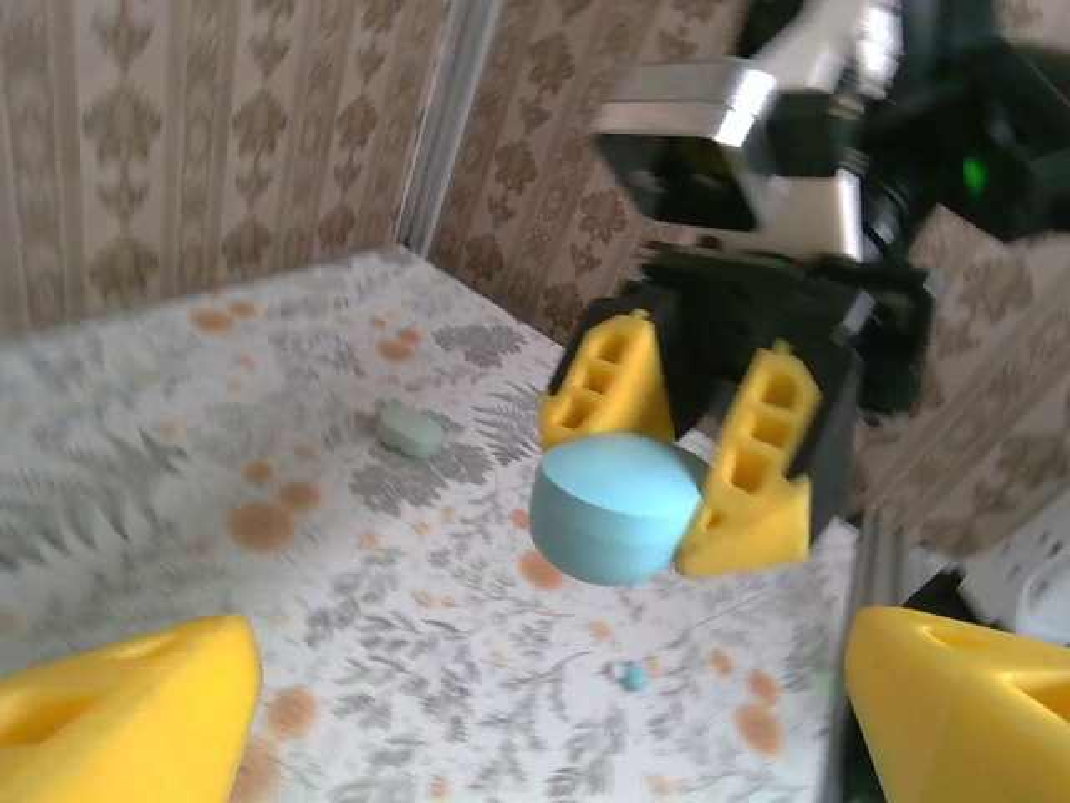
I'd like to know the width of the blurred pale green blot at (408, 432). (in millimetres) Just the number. 42
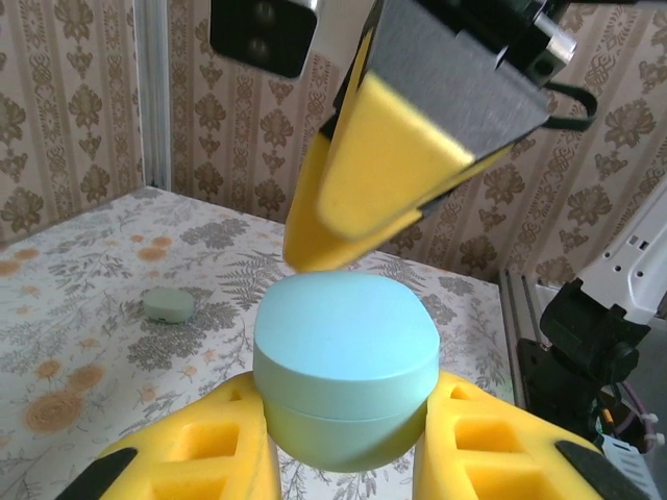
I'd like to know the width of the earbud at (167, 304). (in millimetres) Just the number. 58
